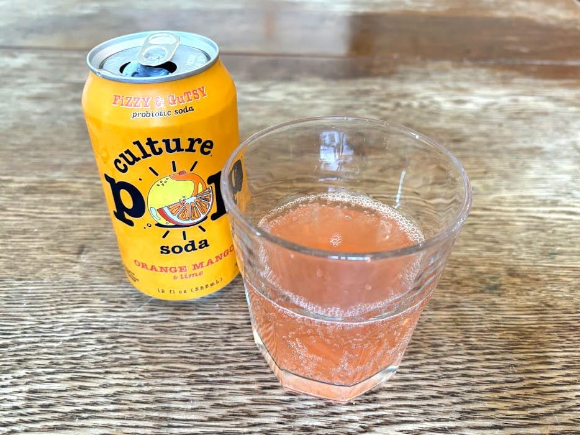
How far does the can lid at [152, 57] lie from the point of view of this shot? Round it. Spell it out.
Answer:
thirty-one centimetres
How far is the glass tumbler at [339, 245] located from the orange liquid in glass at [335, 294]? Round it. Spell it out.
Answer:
four centimetres
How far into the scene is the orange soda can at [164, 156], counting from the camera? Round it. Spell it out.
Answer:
thirty centimetres
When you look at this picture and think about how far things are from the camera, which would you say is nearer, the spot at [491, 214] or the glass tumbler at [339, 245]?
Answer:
the glass tumbler at [339, 245]
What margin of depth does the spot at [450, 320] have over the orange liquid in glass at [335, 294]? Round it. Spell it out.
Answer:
five centimetres
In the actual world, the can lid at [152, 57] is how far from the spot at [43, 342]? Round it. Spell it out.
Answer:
thirteen centimetres
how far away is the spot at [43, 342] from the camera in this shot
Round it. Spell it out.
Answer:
thirty-three centimetres
